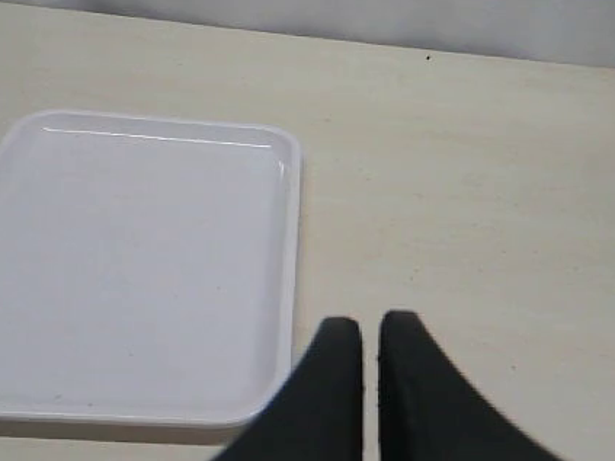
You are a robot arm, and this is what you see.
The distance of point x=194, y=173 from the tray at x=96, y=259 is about 10 centimetres.
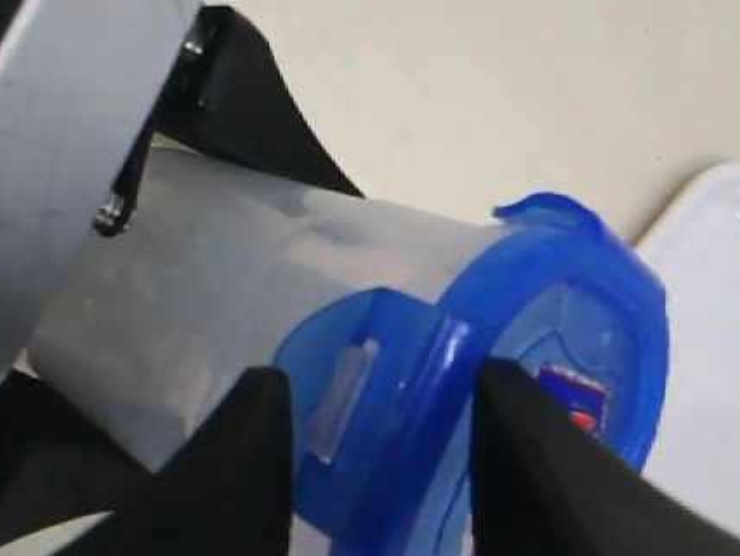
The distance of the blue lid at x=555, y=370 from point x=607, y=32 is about 23 centimetres.
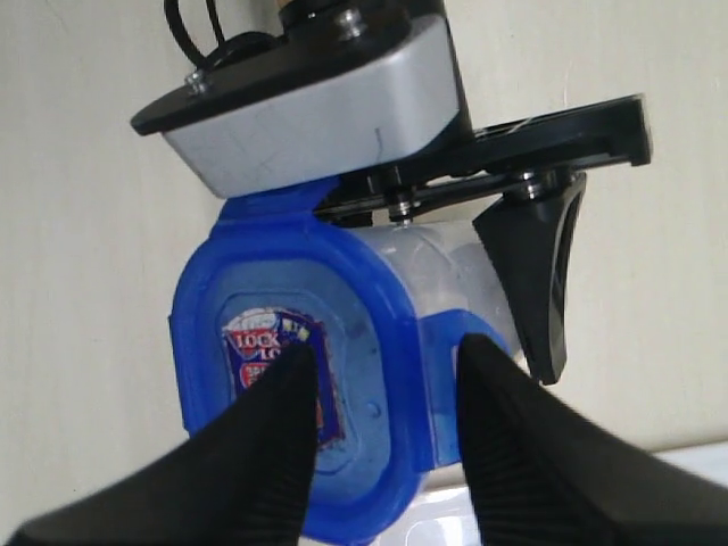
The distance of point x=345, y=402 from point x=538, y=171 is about 8 centimetres.
